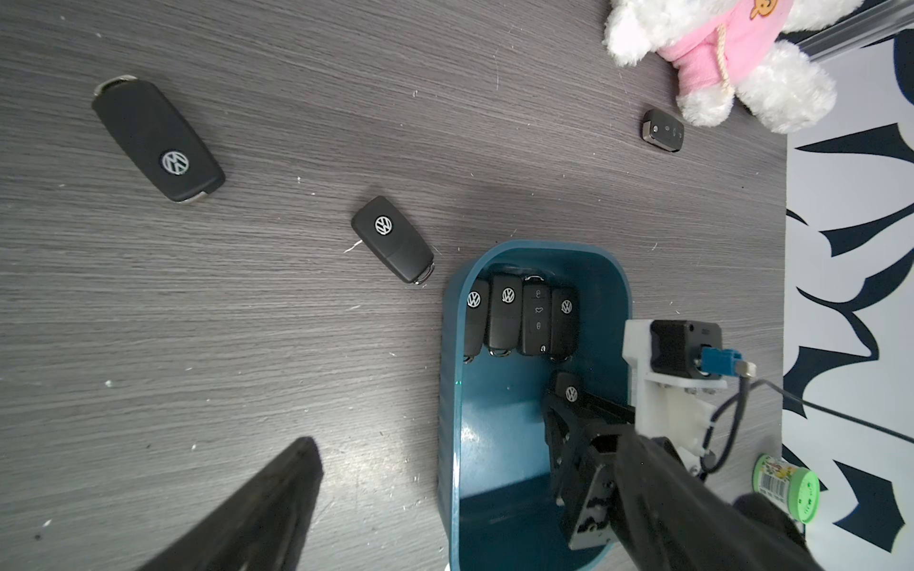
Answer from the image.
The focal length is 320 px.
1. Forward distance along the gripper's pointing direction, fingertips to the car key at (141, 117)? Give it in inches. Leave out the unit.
5.4
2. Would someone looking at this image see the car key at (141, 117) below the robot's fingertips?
no
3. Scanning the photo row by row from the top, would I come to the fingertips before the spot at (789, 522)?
yes
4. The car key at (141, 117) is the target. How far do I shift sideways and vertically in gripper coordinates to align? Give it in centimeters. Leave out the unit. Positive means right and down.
-18.4, -8.1
